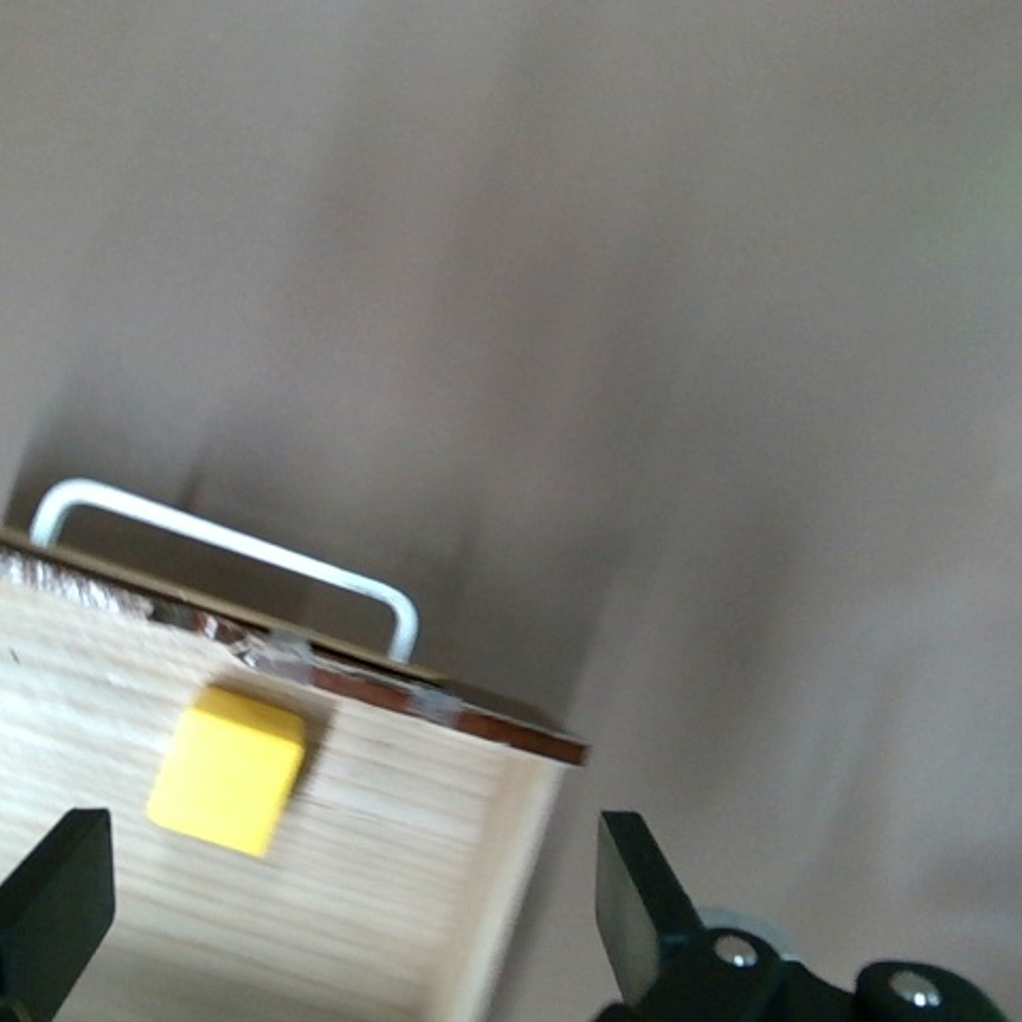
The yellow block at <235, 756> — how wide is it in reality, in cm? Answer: 5.3 cm
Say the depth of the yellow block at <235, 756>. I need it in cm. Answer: 34.1 cm
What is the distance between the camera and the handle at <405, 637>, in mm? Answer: 391 mm
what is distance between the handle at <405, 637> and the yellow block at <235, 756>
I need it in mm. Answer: 96 mm
